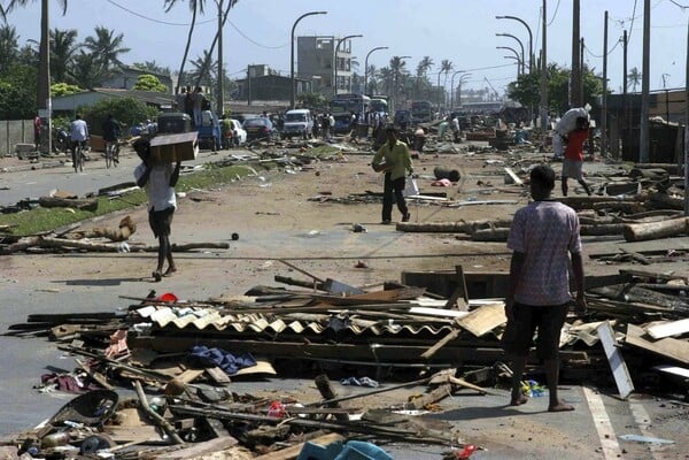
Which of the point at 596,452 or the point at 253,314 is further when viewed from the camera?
the point at 253,314

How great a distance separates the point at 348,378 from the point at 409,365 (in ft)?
1.59

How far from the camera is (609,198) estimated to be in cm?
2295

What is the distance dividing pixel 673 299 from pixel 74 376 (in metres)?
5.42

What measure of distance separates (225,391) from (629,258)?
9323 millimetres

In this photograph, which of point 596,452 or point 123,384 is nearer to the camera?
point 596,452

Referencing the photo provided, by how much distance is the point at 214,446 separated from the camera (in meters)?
6.95

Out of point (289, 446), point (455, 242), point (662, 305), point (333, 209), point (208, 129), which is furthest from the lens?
point (208, 129)

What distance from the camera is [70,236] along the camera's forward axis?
1838 cm

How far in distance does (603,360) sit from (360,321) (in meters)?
1.96

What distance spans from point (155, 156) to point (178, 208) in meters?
10.9

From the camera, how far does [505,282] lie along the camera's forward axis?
11734 mm

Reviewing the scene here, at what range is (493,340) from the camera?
31.2 ft

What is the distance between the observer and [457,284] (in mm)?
11312

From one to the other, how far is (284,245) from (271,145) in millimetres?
42765

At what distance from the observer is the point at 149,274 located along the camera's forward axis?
1518 centimetres

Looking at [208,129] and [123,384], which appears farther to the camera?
[208,129]

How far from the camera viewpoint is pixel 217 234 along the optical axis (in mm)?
20406

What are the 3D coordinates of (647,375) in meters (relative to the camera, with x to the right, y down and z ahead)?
(2.30, 1.10, 9.20)

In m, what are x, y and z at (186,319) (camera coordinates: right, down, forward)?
(-1.29, 0.73, 9.91)

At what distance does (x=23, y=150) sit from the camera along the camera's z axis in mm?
49500

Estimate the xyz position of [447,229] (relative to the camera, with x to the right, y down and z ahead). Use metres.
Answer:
(1.71, -0.01, 20.14)

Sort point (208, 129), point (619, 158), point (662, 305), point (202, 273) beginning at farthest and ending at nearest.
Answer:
point (208, 129), point (619, 158), point (202, 273), point (662, 305)
